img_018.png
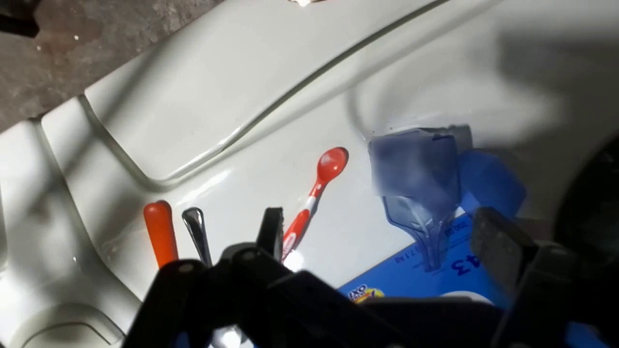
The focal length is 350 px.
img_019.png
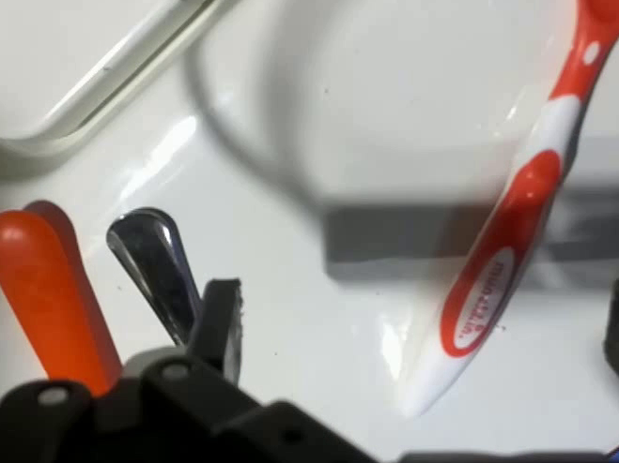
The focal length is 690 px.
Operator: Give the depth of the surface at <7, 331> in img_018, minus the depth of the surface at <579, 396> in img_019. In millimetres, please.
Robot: 152mm
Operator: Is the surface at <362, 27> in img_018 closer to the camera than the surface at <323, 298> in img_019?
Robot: no
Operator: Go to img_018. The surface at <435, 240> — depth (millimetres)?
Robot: 334mm
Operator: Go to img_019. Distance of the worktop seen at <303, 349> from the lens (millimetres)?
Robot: 222mm
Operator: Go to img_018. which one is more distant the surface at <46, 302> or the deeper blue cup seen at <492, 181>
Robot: the surface at <46, 302>
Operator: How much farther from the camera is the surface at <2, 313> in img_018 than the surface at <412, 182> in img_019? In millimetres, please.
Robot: 181mm
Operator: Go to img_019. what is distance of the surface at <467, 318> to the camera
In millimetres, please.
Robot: 200mm
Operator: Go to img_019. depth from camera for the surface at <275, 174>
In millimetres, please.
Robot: 196mm
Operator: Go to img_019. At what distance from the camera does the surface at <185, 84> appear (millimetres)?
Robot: 192mm
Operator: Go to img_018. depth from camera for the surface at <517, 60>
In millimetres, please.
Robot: 327mm
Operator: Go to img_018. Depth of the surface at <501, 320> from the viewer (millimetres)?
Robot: 82mm
